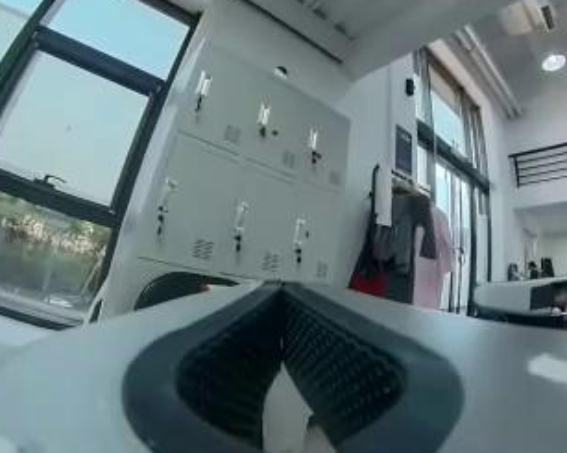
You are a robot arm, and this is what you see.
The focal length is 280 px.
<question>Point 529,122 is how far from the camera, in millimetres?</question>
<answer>about 5215 mm</answer>
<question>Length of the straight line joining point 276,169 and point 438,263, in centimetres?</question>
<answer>about 178.7 cm</answer>
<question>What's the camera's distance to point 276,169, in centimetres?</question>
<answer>about 114.5 cm</answer>
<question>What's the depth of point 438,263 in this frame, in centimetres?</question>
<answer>about 222.1 cm</answer>
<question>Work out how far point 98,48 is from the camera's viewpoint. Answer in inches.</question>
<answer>about 49.7 in</answer>
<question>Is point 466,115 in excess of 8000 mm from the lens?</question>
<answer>no</answer>
